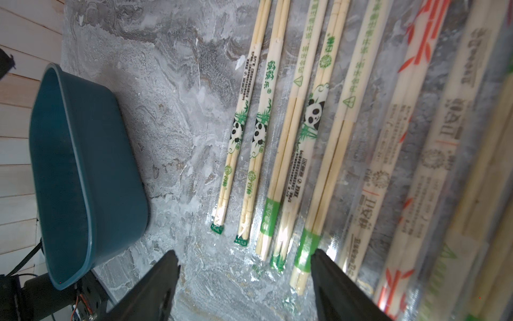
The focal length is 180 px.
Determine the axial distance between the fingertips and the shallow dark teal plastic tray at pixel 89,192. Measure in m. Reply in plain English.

Projected onto the approach axis, the distance from the fingertips to the shallow dark teal plastic tray at pixel 89,192 comes to 0.078 m.

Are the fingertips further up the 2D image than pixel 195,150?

No.

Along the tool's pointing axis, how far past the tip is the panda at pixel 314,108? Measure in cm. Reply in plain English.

Along where the gripper points, the separation between its tips and the panda at pixel 314,108 is 6.2 cm.

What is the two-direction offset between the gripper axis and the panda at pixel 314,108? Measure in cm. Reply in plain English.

To center the panda at pixel 314,108 on the tool axis, the gripper moves 4.5 cm right and 6.1 cm up.

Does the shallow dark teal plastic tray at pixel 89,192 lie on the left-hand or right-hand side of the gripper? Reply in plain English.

With the gripper as reference, the shallow dark teal plastic tray at pixel 89,192 sits to the left.

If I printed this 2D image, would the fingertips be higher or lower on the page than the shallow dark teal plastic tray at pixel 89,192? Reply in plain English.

The fingertips are lower in the 2D image.

